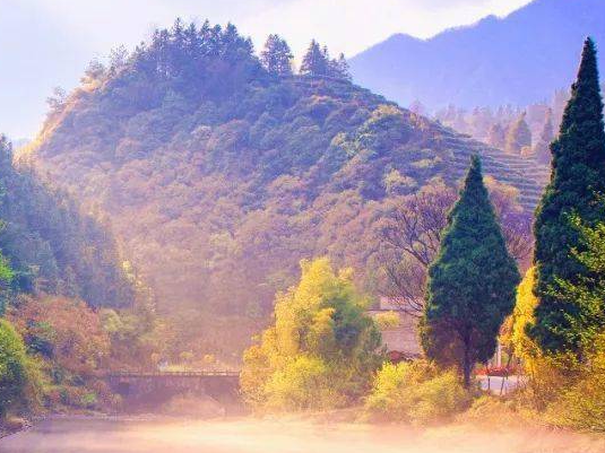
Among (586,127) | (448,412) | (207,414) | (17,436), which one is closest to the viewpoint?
(586,127)

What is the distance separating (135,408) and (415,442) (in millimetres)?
42399

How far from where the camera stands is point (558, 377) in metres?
31.3

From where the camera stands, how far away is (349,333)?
169 ft

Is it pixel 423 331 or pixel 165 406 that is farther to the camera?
pixel 165 406

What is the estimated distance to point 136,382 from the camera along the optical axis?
7496 centimetres

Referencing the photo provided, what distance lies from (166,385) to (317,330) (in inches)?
1086

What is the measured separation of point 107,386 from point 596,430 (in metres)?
56.6

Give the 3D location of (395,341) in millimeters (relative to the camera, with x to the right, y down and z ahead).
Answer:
(7125, 9028, 67513)

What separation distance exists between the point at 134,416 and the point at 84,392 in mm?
5022

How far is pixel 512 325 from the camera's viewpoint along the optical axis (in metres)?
40.3

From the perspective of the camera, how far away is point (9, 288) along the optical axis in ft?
242

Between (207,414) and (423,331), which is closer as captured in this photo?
(423,331)

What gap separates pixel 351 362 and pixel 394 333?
18.3m

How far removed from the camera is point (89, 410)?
70495 mm

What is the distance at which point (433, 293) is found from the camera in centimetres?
4083

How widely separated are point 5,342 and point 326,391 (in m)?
18.7

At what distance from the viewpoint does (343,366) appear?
50.7 metres

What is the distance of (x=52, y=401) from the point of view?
2628 inches

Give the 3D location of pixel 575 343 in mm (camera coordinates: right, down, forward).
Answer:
(9429, 4110, 30803)

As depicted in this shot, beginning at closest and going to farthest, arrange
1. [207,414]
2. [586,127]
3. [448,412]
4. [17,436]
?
[586,127] < [448,412] < [17,436] < [207,414]

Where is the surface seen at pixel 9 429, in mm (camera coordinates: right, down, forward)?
(-17592, 12250, 49509)
